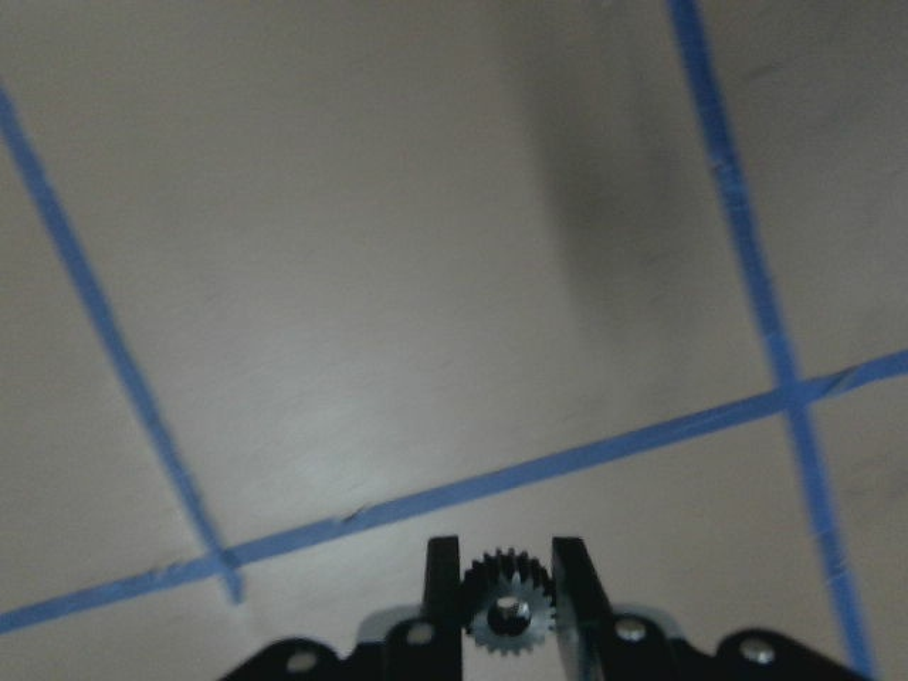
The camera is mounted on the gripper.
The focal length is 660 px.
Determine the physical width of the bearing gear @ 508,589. 1.8 cm
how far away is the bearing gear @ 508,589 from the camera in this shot 13.8 cm
